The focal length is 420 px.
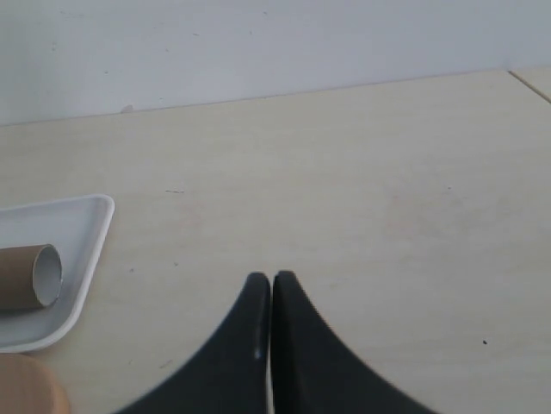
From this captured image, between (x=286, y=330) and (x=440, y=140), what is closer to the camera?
(x=286, y=330)

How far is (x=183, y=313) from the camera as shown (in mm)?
335

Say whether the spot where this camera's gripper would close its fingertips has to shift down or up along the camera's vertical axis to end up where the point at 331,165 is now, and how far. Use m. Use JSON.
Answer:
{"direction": "up", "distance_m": 0.060}

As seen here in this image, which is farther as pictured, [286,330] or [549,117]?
[549,117]

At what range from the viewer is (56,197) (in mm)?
496

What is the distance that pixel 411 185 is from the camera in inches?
17.22

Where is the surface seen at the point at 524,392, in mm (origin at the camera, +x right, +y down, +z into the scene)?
(151, 122, 257)

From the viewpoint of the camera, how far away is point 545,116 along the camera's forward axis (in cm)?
52.1

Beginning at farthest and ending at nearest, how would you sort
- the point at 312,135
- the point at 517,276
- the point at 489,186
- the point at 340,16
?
the point at 340,16, the point at 312,135, the point at 489,186, the point at 517,276

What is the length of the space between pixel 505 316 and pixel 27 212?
18.35 inches

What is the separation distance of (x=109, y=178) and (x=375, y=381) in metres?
0.500

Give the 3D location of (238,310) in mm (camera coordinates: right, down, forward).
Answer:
(-8, 26, 93)

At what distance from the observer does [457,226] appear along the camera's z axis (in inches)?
15.01

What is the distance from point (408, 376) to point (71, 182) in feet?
1.421

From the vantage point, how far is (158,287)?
0.361 m

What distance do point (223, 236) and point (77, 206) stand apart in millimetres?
177

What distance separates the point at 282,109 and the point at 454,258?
35.0 cm

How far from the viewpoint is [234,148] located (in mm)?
543

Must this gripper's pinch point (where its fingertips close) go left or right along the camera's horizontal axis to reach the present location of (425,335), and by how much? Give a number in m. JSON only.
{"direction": "right", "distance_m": 0.106}

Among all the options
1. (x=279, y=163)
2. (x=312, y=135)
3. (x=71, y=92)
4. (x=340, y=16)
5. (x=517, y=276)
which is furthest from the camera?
(x=71, y=92)

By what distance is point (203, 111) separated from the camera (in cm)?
64.9

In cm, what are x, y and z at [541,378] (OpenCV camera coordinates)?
(16.5, 11.6, 26.3)

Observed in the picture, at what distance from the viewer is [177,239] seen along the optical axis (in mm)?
410

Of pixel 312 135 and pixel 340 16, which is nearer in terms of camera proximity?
pixel 312 135

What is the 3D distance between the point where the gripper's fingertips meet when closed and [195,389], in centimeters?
5.7

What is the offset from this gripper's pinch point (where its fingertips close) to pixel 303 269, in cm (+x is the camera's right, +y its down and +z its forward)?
(2.6, 3.6, 23.9)

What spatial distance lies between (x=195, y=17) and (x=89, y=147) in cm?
23.3
